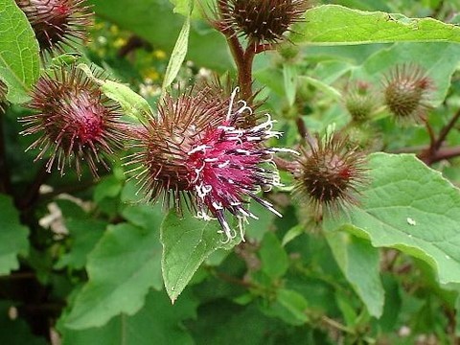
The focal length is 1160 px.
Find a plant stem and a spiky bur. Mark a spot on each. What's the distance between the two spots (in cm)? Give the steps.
Plant stem: at (246, 71), depth ≈ 32.4 cm
Spiky bur: at (206, 158), depth ≈ 29.0 cm
Gap across the image ≈ 2.7 cm
Depth gap = 32.4 − 29.0 = 3.4 cm
Total distance = √(gap across the image² + depth gap²) = √(2.7² + 3.4²) = 4.3 cm
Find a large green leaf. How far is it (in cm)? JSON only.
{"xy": [118, 276], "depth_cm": 40.8}
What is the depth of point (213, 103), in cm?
30.1
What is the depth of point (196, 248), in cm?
29.6
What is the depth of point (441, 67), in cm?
41.8
